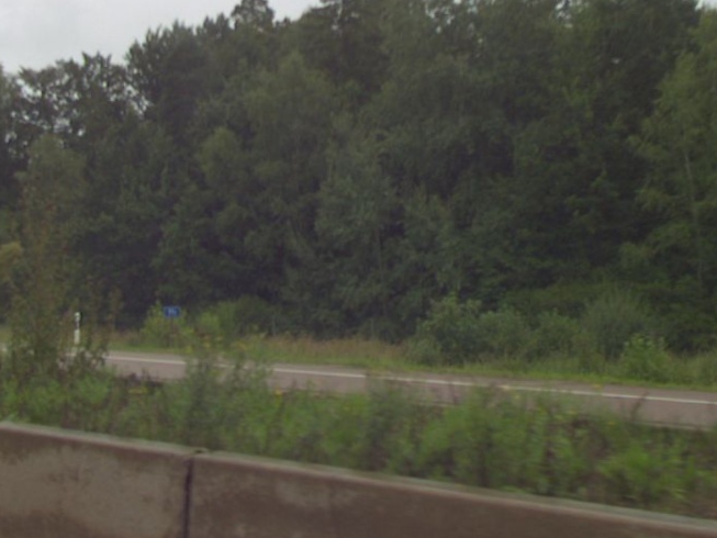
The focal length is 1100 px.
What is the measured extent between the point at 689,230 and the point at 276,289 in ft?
73.2

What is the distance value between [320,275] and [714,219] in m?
19.7

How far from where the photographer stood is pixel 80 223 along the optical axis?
6356 cm

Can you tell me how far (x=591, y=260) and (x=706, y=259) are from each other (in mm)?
6400

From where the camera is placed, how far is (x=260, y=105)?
56.9 m

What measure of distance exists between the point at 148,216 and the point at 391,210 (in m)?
17.8

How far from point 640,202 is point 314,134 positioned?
16.6 m

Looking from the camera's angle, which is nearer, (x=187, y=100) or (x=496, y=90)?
(x=496, y=90)

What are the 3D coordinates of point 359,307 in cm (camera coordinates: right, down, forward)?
(-8, 168, 4928)

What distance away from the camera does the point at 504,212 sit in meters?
49.0

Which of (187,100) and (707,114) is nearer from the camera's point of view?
(707,114)

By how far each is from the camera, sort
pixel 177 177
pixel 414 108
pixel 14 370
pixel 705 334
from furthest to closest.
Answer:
pixel 177 177 > pixel 414 108 > pixel 705 334 > pixel 14 370

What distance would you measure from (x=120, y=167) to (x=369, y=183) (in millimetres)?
23064

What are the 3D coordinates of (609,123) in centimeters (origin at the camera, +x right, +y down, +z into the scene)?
(984, -566, 4566)

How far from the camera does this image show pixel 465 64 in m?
47.4

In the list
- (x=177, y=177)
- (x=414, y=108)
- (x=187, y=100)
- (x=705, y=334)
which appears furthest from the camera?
(x=187, y=100)

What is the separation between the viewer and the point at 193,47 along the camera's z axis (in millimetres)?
69014

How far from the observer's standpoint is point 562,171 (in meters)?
44.6

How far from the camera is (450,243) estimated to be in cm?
4628

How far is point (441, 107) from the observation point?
50.3 metres

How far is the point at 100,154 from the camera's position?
64440mm

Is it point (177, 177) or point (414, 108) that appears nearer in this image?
point (414, 108)

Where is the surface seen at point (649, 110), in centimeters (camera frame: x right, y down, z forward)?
(1226, -663, 4944)
